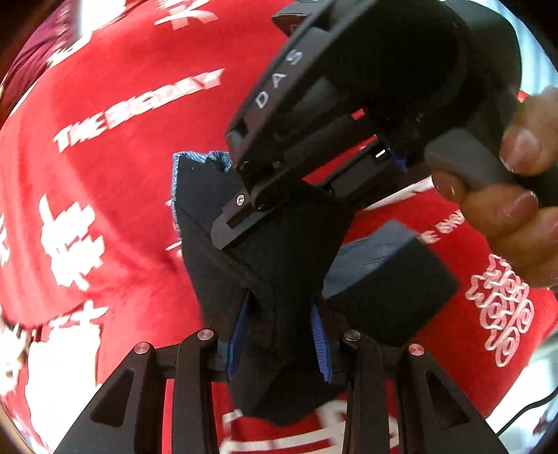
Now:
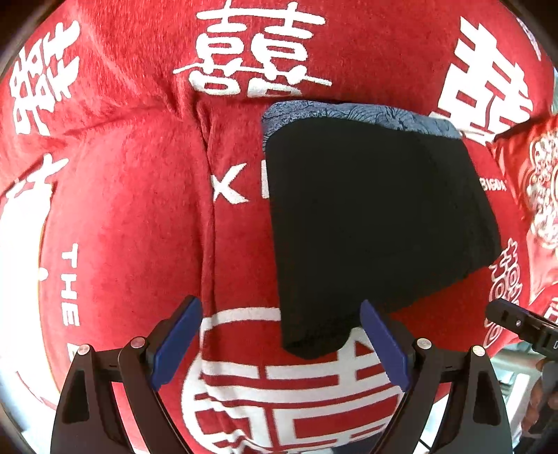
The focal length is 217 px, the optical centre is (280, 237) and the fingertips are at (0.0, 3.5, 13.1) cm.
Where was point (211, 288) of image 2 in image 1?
[228, 395]
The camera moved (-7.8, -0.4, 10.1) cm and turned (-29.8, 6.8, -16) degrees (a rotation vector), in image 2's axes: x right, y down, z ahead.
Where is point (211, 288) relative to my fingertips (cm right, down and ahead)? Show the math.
In image 1: (228, 395)
Lens distortion: too large to triangulate
Depth ≈ 20.9 cm
Right of the camera ≈ -7.0 cm
Down from the camera ≈ 5.2 cm
From the fingertips = (right, down, depth) - fingertips = (-7.0, 5.2, 20.9) - (0.0, 3.5, 13.1) = (-7.0, 1.7, 7.8) cm
Between the fingers? no
